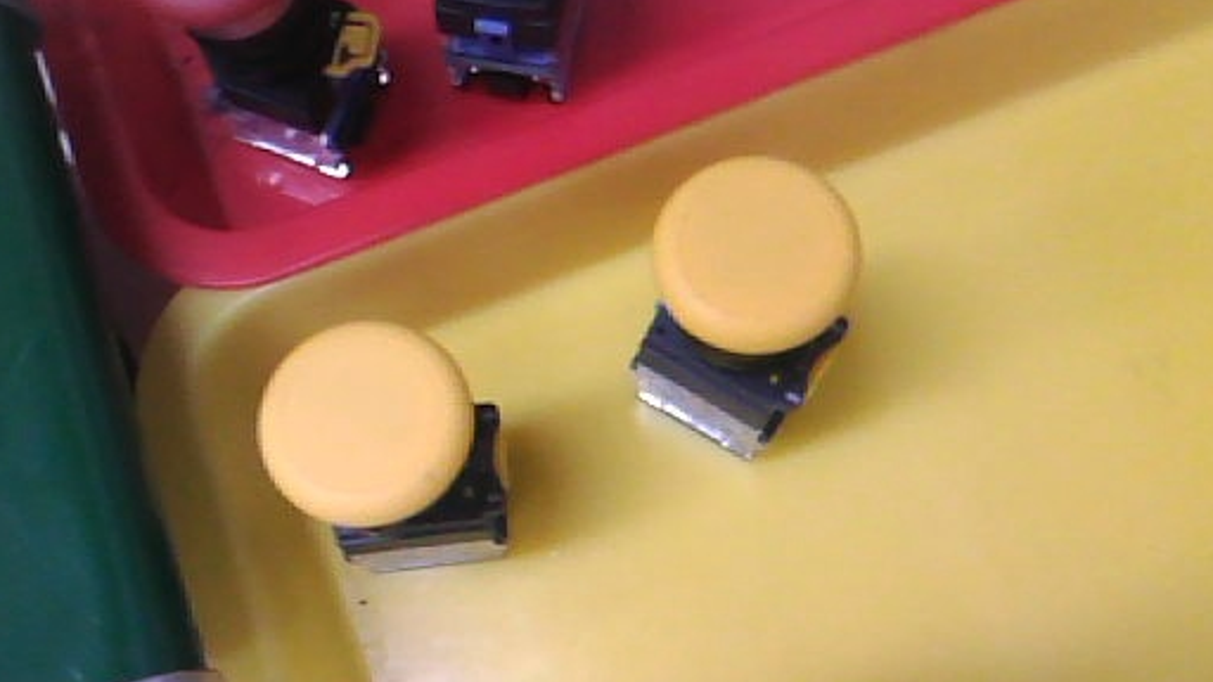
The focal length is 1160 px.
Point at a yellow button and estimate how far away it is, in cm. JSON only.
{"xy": [754, 240], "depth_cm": 21.0}
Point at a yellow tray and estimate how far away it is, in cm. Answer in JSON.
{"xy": [1034, 552], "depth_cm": 26.9}
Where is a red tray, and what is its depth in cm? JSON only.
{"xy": [690, 31], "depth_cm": 30.4}
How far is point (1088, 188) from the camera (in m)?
0.292
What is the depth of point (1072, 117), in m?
0.297
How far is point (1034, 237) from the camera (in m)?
0.289
